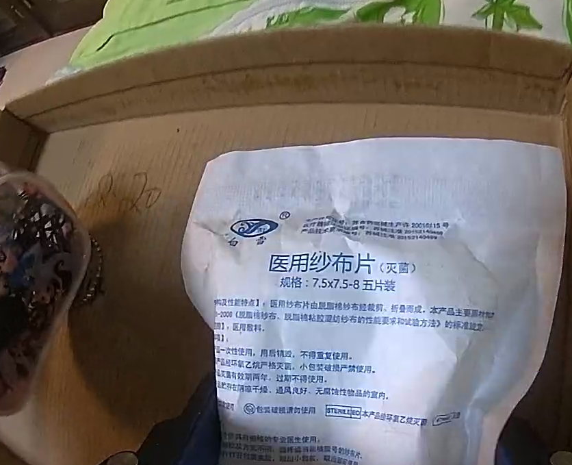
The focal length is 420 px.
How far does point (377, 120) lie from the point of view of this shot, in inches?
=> 6.2 inches
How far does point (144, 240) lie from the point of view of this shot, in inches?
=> 6.9 inches
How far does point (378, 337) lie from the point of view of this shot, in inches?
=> 3.6 inches
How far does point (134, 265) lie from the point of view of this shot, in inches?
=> 6.9 inches
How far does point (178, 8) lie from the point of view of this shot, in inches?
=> 9.3 inches
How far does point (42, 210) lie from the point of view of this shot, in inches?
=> 6.0 inches
